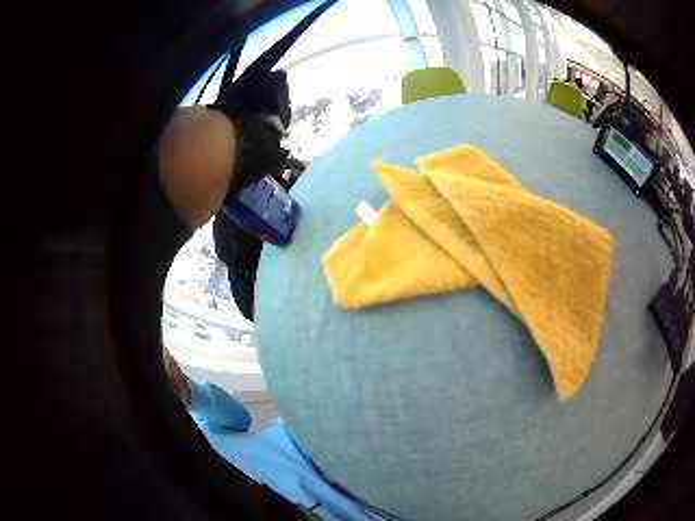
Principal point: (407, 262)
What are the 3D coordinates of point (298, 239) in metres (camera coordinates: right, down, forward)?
(-0.179, -0.038, 0.257)

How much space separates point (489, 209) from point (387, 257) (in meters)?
0.099

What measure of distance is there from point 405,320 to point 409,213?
0.323 feet

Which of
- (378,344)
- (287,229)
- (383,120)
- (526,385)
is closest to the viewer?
(526,385)

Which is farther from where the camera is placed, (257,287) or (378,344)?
(257,287)

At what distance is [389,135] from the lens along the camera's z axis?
31.4 centimetres

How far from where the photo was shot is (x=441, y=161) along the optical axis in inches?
8.01

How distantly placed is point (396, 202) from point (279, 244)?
237 mm

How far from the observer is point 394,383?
0.127 metres

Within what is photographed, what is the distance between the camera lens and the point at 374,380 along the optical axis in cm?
13.3

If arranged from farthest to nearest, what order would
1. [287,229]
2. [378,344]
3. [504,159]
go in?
[287,229] > [504,159] > [378,344]

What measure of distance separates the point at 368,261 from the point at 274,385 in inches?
9.21

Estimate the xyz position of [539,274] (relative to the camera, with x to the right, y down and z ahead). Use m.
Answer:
(0.098, 0.009, 0.108)

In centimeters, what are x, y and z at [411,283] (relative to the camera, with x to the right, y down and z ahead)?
(0.3, 1.7, 14.7)

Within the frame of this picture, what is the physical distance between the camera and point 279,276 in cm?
24.1

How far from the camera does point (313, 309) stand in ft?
0.615

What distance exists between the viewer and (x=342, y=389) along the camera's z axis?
137mm

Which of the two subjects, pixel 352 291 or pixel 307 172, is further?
pixel 307 172

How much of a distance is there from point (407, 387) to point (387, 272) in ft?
0.336

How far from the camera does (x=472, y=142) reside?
0.731 ft

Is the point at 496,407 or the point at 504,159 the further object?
the point at 504,159

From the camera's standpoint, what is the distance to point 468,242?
14.2cm

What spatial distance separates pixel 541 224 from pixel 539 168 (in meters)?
0.134
